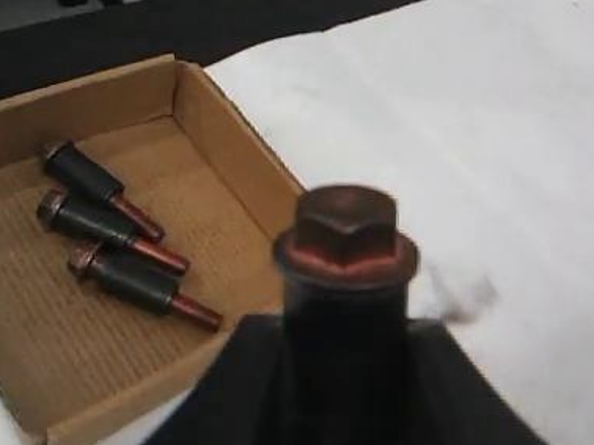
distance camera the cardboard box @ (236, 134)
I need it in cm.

about 37.6 cm

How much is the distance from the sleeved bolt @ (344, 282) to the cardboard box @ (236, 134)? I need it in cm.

about 28.4 cm

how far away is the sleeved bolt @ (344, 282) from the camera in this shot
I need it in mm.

about 99 mm

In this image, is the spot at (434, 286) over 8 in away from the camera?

yes

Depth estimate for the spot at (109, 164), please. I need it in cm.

about 36.5 cm

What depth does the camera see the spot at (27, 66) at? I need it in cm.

about 38.3 cm

